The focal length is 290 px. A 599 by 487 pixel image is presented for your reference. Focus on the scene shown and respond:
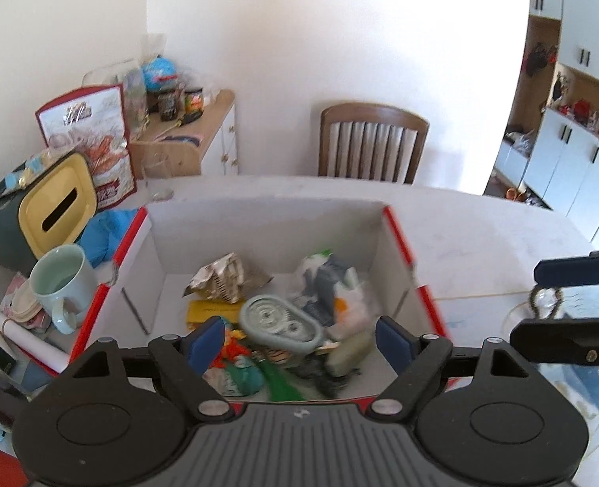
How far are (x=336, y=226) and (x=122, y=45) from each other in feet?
3.079

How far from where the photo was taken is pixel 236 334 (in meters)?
0.242

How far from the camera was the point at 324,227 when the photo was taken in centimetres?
33.5

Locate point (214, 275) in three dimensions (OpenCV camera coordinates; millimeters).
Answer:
(-84, 32, 285)

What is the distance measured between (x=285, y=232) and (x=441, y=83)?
113.8 centimetres

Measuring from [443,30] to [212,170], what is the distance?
1.061 m

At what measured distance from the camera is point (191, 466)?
40 millimetres

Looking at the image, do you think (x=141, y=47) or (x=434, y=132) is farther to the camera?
(x=434, y=132)

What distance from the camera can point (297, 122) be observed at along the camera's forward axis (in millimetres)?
1122

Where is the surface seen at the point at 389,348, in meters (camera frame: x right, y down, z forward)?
(0.039, 0.045, 0.118)

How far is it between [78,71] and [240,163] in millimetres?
795

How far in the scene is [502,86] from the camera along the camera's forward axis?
39.17 inches

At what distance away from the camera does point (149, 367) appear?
8.0 cm

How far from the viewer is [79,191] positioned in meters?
0.380

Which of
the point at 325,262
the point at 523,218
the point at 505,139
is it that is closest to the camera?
the point at 325,262

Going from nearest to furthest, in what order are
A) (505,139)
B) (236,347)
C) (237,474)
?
(237,474)
(236,347)
(505,139)

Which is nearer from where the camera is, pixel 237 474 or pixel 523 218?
pixel 237 474

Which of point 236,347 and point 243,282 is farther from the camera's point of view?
point 243,282

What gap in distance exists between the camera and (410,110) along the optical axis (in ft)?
3.618

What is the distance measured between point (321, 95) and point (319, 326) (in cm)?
102.9

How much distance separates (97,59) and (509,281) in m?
1.088

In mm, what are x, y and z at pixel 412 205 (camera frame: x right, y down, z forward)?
(213, -73, 530)

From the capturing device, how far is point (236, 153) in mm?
1185
